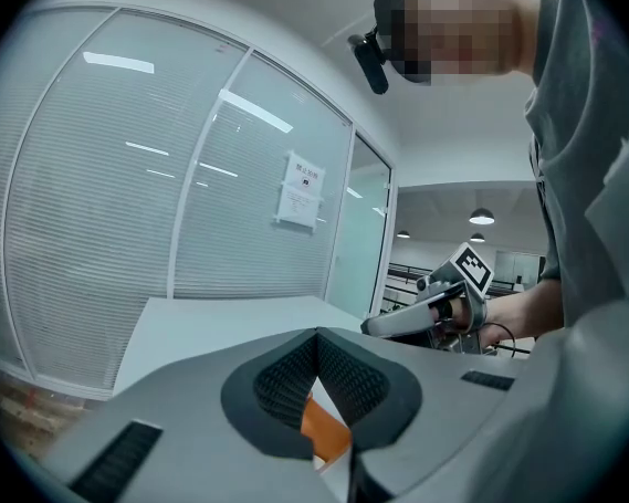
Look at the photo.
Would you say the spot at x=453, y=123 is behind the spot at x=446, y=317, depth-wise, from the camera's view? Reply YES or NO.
YES.
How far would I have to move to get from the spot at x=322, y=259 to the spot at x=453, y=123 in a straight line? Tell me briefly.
I get 2.531 meters.
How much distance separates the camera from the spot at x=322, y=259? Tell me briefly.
Close to 1.306 meters.
